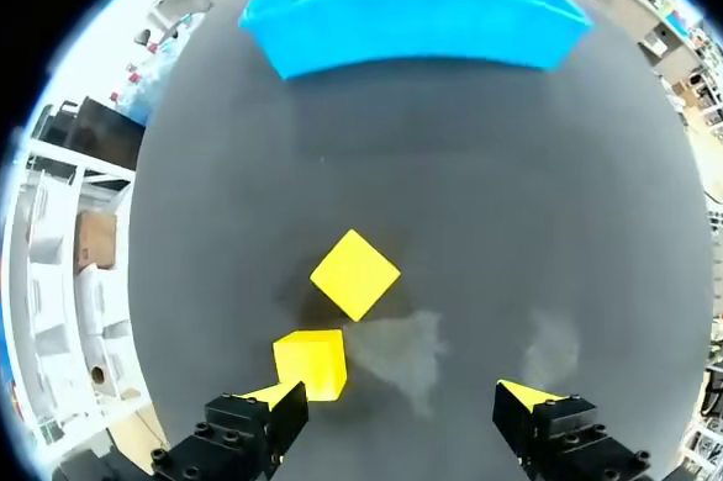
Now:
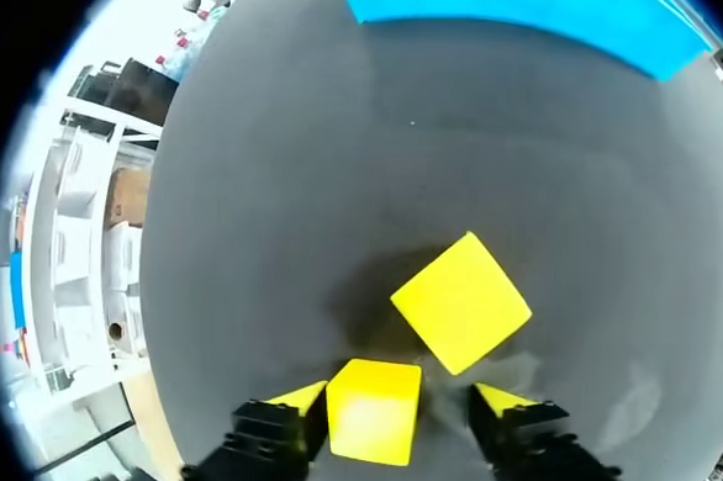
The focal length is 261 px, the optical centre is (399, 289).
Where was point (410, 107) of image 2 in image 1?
[321, 146]
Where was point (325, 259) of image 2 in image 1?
[273, 265]
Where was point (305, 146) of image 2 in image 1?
[251, 185]
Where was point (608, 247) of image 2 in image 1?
[486, 220]
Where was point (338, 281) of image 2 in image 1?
[284, 279]
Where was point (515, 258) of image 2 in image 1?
[403, 242]
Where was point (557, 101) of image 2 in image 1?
[436, 115]
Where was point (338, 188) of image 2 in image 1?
[277, 213]
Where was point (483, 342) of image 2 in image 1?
[373, 298]
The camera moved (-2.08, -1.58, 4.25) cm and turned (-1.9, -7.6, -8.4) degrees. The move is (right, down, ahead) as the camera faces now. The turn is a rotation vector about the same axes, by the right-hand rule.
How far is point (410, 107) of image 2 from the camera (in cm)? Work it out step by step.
Same point in image 1: (321, 146)
Lens distortion: too large to triangulate
Depth by eye ≈ 9.6 cm
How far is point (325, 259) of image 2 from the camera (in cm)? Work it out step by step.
Same point in image 1: (273, 265)
Lens distortion: too large to triangulate
Depth by eye ≈ 10.6 cm
